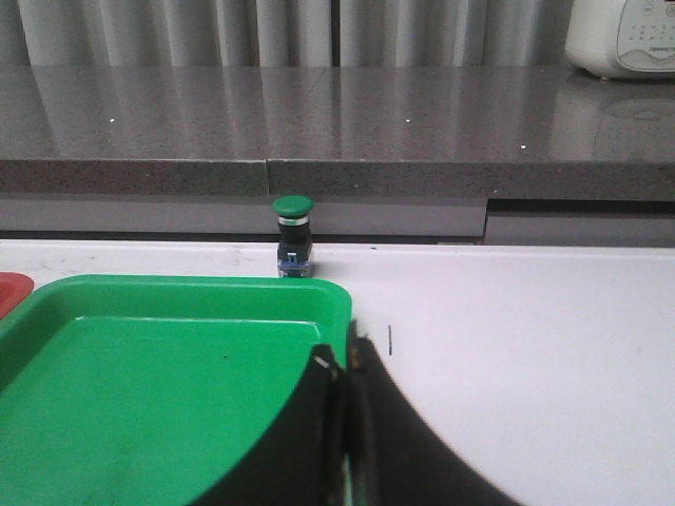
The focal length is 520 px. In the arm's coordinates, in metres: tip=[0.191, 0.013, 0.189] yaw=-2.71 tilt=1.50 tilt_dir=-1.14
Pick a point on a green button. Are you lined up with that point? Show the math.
Green button: at (293, 206)
Spot straight below the gripper: below the image
Gap right in the image ≈ -0.047 m
Gap up in the image ≈ 0.343 m
Image right, in the arm's axes = (cos(yaw), sin(yaw)) = (cos(-2.71), sin(-2.71)) = (-0.908, -0.418)
Image up, in the arm's axes = (-sin(yaw), cos(yaw)) = (0.418, -0.908)
Move = gap right · image right + gap up · image up = -0.047 · (-0.908, -0.418) + 0.343 · (0.418, -0.908) = (0.186, -0.292) m
Target = tip + move = (0.191, 0.013) + (0.186, -0.292) = (0.377, -0.279) m
Distance to move = √(0.186² + (-0.292)²) = 0.346 m
Lined up (within 0.02 m)? 0.346 ≥ 0.02, so no
